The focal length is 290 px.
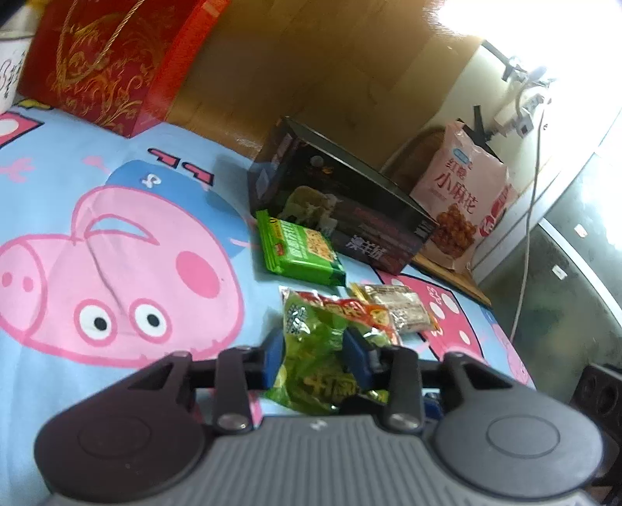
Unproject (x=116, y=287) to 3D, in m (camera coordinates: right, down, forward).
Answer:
(-0.106, 0.011, 0.125)

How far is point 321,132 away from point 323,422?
0.436m

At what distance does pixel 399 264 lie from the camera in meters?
0.349

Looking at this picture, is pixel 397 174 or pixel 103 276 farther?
pixel 397 174

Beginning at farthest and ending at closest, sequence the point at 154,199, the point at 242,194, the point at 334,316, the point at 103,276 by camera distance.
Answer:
1. the point at 242,194
2. the point at 154,199
3. the point at 334,316
4. the point at 103,276

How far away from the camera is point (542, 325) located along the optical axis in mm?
521

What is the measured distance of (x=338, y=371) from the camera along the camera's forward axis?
0.460 ft

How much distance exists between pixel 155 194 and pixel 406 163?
42.6 centimetres

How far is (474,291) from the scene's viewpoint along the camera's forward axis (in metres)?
0.528

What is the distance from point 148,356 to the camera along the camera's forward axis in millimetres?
113

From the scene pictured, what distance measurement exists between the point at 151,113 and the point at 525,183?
810 millimetres

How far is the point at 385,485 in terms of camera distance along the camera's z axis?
4.2 centimetres

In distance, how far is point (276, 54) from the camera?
0.315 m

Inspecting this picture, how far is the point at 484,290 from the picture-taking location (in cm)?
67.6

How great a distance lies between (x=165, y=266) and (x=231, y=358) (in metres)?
0.094

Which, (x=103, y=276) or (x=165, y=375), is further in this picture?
(x=103, y=276)

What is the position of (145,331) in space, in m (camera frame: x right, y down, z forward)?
(-0.084, 0.031, 0.121)

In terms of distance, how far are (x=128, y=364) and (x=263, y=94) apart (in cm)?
38.4

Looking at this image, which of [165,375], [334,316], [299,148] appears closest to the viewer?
[165,375]

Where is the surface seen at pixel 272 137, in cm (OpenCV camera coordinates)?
(-5.1, -14.2, 29.4)

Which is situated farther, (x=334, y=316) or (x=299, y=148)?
(x=299, y=148)

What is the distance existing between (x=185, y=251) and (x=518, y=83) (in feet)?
2.119

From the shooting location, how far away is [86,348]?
93 mm
